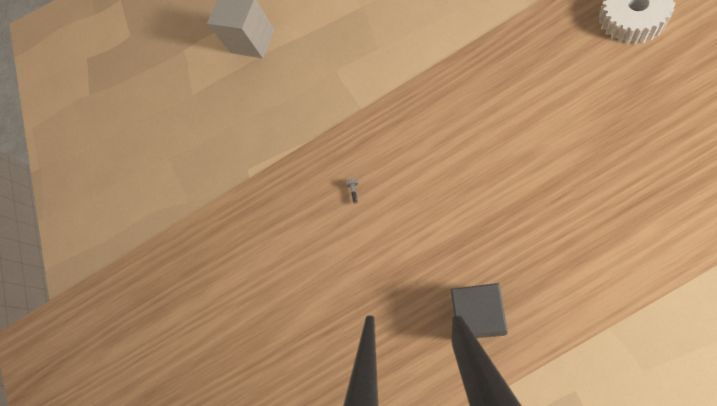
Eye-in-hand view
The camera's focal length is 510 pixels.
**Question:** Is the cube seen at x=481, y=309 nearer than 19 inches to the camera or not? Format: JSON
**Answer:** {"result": true}

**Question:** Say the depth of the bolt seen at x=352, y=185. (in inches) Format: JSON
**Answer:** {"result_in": 15.4}

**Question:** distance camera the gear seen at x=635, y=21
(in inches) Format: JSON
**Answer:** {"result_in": 14.5}

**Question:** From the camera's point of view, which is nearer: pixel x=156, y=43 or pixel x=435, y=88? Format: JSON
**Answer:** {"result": "pixel x=435, y=88"}

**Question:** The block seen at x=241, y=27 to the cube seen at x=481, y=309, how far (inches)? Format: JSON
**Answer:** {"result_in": 11.4}

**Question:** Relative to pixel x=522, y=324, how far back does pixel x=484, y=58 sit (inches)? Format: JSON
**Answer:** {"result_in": 2.6}

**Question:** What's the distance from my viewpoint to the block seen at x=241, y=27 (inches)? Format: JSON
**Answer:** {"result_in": 16.4}

